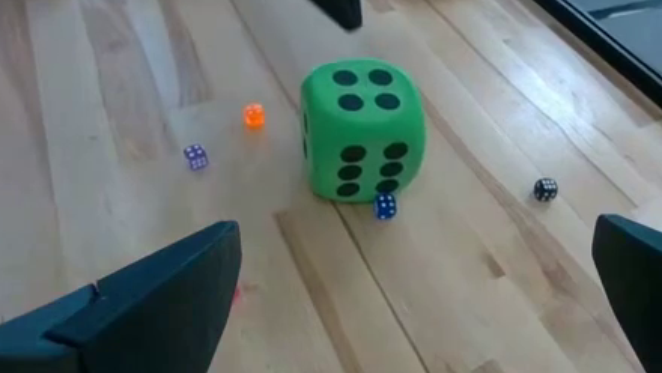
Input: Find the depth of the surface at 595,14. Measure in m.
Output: 2.308
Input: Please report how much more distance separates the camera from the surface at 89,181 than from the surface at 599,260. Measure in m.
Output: 0.266
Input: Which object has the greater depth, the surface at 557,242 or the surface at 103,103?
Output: surface at 103,103
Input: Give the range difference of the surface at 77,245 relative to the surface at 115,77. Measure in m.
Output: -0.102
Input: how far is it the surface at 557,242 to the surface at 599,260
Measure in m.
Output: 0.279
